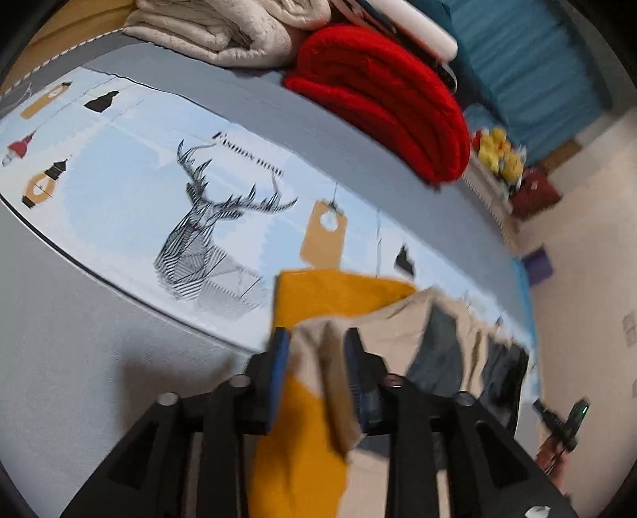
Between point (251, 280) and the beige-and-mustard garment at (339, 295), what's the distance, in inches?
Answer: Just about 3.9in.
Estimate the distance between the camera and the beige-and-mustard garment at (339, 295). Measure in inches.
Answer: It's 10.8in away.
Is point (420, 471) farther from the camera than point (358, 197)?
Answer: no
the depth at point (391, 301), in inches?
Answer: 11.7in.
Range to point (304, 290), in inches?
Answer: About 10.2in from the camera.
